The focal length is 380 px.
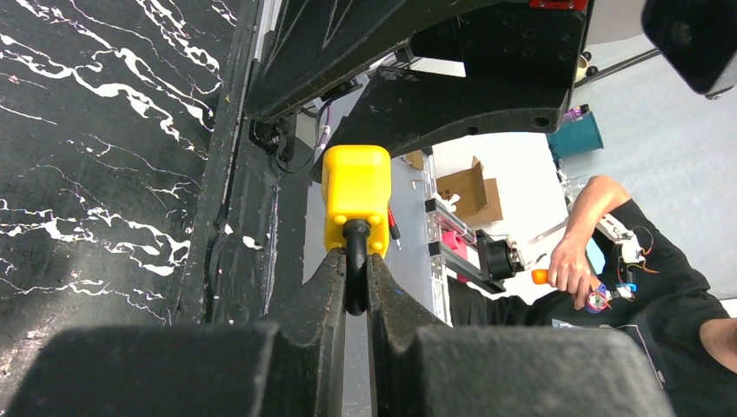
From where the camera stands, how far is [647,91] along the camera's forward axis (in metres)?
2.33

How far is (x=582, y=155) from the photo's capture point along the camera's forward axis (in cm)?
240.7

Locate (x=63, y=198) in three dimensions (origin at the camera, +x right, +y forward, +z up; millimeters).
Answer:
(-229, 284, 10)

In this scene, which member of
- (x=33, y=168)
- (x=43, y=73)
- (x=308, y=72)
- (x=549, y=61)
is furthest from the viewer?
(x=43, y=73)

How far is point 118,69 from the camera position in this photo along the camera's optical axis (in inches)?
13.70

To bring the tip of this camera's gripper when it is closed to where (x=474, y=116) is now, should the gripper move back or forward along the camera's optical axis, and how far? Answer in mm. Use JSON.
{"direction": "forward", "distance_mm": 25}

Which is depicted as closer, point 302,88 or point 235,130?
point 302,88

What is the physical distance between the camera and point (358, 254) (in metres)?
0.13

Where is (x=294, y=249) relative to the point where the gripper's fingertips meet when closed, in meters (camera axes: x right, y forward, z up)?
(-0.083, 0.329, -0.030)

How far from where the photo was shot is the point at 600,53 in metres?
2.58

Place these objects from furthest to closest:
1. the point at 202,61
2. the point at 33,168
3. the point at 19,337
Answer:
1. the point at 202,61
2. the point at 33,168
3. the point at 19,337

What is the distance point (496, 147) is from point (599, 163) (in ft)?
2.06

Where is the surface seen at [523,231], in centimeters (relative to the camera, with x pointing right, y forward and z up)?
(98.6, 228.1, -11.8)

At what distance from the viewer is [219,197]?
0.41 metres

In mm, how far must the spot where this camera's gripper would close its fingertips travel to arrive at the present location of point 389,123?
74

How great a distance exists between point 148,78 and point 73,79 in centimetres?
7.0

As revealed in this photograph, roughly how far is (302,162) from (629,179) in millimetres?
2383

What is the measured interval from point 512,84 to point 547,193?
7.777 ft

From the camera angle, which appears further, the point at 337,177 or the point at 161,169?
the point at 161,169

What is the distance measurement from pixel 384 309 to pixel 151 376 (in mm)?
60

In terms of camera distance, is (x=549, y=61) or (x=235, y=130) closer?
(x=549, y=61)

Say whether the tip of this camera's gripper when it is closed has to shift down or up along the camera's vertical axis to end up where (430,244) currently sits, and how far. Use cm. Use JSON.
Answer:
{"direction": "down", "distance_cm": 5.4}

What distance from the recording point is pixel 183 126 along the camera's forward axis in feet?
1.28

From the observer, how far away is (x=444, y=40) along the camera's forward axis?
0.566 ft

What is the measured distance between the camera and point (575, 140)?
2.37 m

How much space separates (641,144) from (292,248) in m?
2.55

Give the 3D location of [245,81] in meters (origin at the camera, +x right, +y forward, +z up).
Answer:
(-0.152, 0.490, 0.171)
